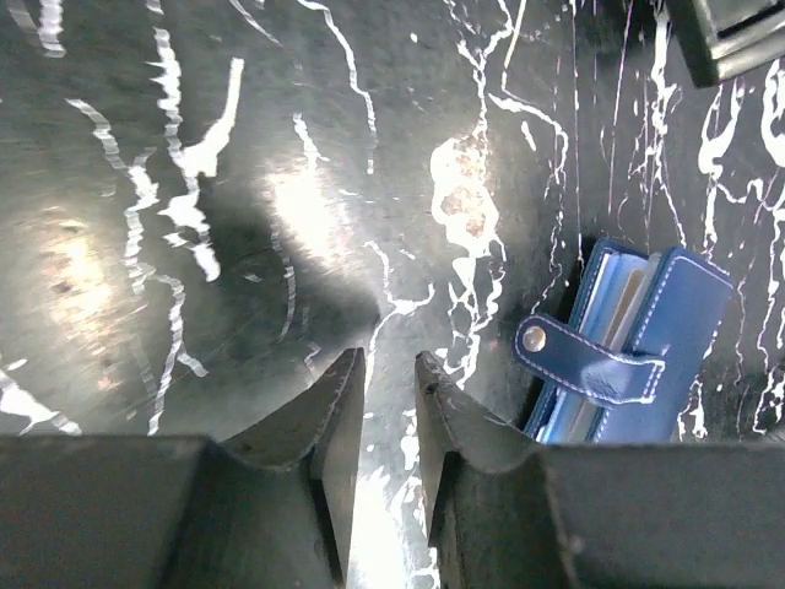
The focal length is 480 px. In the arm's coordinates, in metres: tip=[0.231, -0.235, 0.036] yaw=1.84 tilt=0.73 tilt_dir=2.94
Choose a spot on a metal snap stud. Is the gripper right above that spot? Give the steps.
Metal snap stud: at (535, 338)
Going straight down, the gripper lands at: (362, 337)
Error right in the picture ≈ 0.063 m
Error up in the picture ≈ -0.002 m
Picture right, in the arm's axes = (cos(yaw), sin(yaw)) = (cos(1.84), sin(1.84)) = (-0.266, 0.964)
Picture up, in the arm's axes = (-sin(yaw), cos(yaw)) = (-0.964, -0.266)
Move = error right × picture right + error up × picture up = 0.063 × (-0.266, 0.964) + (-0.002) × (-0.964, -0.266) = (-0.015, 0.061) m
Target = tip + move = (0.231, -0.235) + (-0.015, 0.061) = (0.216, -0.174) m
Distance to move = √((-0.015)² + 0.061²) = 0.063 m
Lined up (within 0.02 m)? 0.063 ≥ 0.02, so no
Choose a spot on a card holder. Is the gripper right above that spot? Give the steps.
Card holder: at (639, 385)
Going straight down, the gripper lands at: (362, 337)
Error right in the picture ≈ 0.099 m
Error up in the picture ≈ -0.020 m
Picture right, in the arm's axes = (cos(yaw), sin(yaw)) = (cos(1.84), sin(1.84)) = (-0.266, 0.964)
Picture up, in the arm's axes = (-sin(yaw), cos(yaw)) = (-0.964, -0.266)
Move = error right × picture right + error up × picture up = 0.099 × (-0.266, 0.964) + (-0.020) × (-0.964, -0.266) = (-0.007, 0.101) m
Target = tip + move = (0.231, -0.235) + (-0.007, 0.101) = (0.224, -0.134) m
Distance to move = √((-0.007)² + 0.101²) = 0.101 m
Lined up (within 0.02 m)? 0.101 ≥ 0.02, so no
